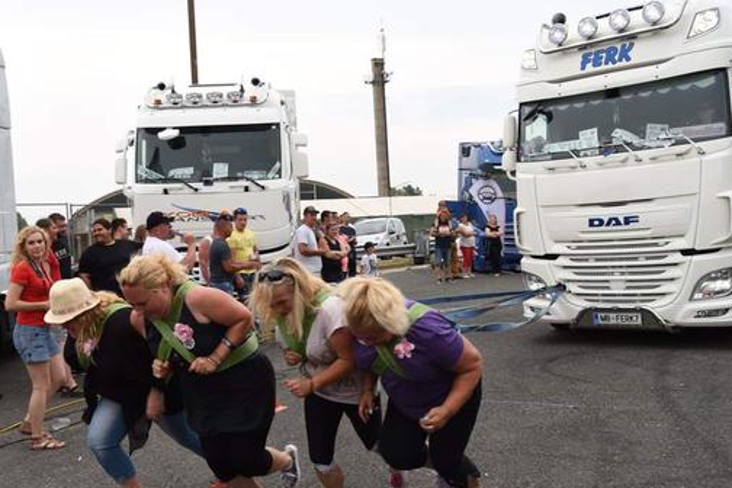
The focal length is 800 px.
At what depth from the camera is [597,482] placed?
15.5 ft

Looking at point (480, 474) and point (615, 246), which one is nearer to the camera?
point (480, 474)

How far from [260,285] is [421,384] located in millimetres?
913

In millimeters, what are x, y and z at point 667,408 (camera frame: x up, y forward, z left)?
(-1298, 6373, -2366)

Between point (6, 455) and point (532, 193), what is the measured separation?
19.8 feet

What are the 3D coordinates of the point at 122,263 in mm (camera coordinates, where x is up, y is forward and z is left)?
(-196, 7902, 2439)

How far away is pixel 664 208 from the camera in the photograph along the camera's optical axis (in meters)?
8.31

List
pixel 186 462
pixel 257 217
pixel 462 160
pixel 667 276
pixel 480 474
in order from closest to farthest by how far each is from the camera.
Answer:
pixel 480 474 < pixel 186 462 < pixel 667 276 < pixel 257 217 < pixel 462 160

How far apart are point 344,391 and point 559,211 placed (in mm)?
5527

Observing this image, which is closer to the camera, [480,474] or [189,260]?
[480,474]

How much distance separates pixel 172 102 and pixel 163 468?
7734mm

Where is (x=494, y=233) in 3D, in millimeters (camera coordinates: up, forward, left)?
(268, 20066, -3192)

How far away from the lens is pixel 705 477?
4.77 m

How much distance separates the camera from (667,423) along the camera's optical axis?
5963mm

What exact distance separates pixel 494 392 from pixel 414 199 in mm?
39203

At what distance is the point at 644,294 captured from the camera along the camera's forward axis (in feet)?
28.0

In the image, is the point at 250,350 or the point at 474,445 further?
the point at 474,445

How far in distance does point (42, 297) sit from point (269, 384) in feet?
10.2

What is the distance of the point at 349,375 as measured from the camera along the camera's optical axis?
3917 mm

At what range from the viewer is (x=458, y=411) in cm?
380

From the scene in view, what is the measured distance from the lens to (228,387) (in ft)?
12.9

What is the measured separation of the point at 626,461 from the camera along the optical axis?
513 cm

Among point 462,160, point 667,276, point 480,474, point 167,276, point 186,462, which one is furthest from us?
point 462,160
